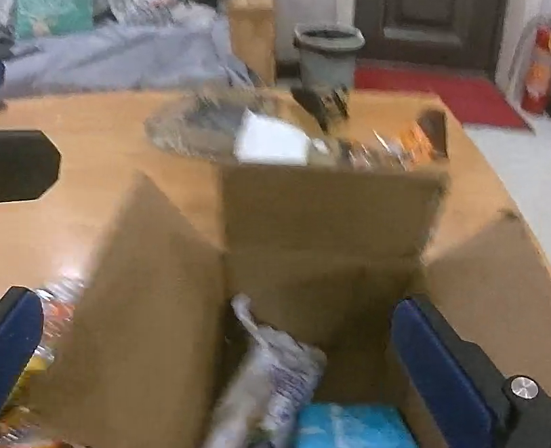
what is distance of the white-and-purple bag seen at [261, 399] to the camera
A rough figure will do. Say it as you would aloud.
Eight inches.
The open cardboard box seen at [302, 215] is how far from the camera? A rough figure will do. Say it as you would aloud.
Nine inches.
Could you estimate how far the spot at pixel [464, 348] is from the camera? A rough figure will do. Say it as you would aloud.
Three inches.
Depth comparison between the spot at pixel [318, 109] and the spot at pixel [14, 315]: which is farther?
The spot at pixel [318, 109].
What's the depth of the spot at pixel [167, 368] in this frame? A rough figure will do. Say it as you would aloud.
Eight inches.
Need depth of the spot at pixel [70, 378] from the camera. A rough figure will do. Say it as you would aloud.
Five inches.
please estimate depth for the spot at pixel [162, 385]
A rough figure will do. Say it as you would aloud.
Seven inches.
